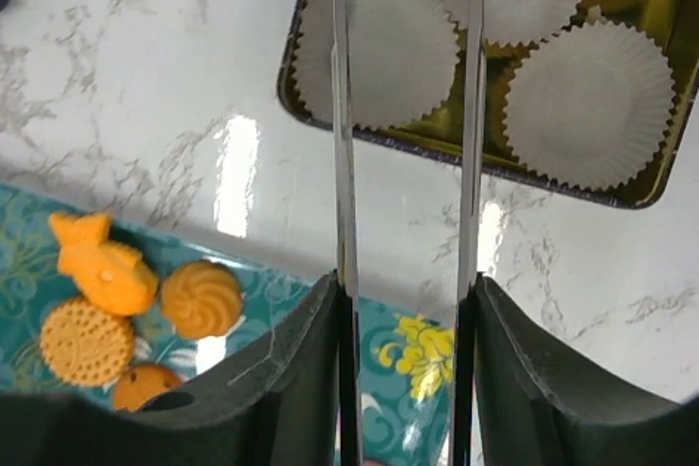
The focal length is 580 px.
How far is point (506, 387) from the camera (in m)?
0.093
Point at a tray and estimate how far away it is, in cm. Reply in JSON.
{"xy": [680, 16], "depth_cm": 25.1}
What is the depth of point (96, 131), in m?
0.295
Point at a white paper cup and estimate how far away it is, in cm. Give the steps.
Location: (589, 102)
Endpoints: (577, 186), (600, 22)
Apparent size = sqrt((600 - 577)^2 + (186 - 22)^2) = 166 px
Real size ≈ 7.2 cm
Depth = focal length * real size / apparent size = 580 * 7.2 / 166 = 25.2 cm
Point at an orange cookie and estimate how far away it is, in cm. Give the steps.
Location: (87, 342)
Endpoints: (43, 323), (125, 366)
Apparent size = sqrt((125 - 43)^2 + (366 - 323)^2) = 93 px
Real size ≈ 4.8 cm
Depth = focal length * real size / apparent size = 580 * 4.8 / 93 = 29.9 cm
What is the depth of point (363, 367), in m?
0.309
